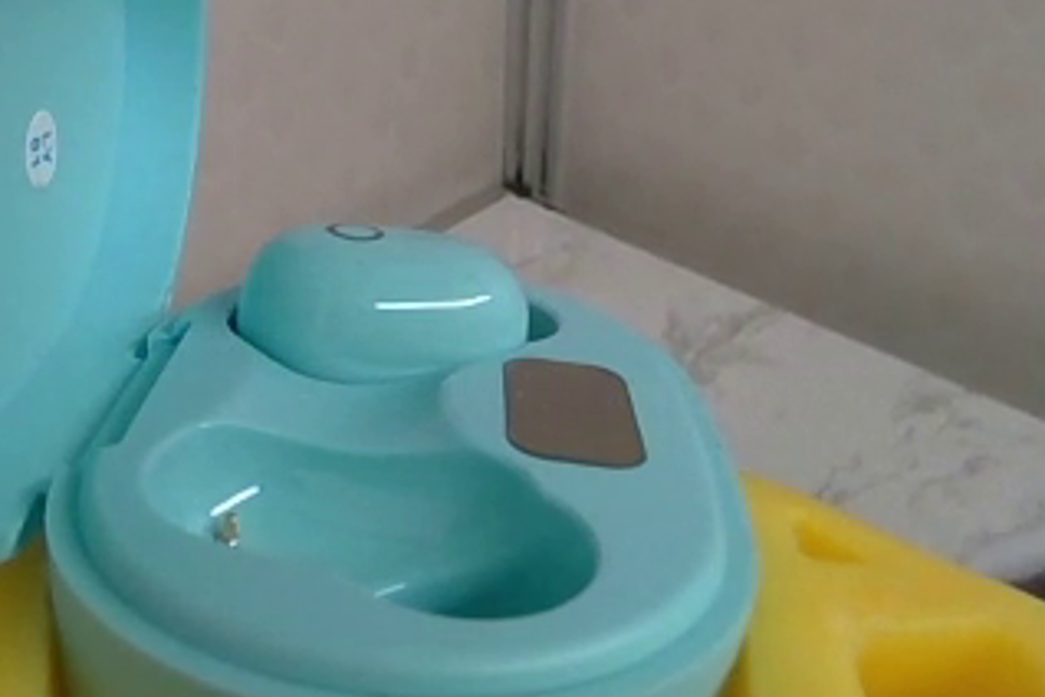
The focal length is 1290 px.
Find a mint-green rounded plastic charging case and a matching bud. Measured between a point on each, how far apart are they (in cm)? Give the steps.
Mint-green rounded plastic charging case: pixel (399, 613), depth: about 6.0 cm
Matching bud: pixel (376, 304), depth: about 9.0 cm
Difference across the image: about 1.1 cm
Depth difference = 9.0 - 6.0 = 3.0 cm
Straight-line distance = sqrt(difference across the image^2 + depth difference^2) = sqrt(1.1^2 + 3.0^2) = 3.2 cm
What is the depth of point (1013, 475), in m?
0.717
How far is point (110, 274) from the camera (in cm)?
10.0
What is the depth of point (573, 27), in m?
1.002
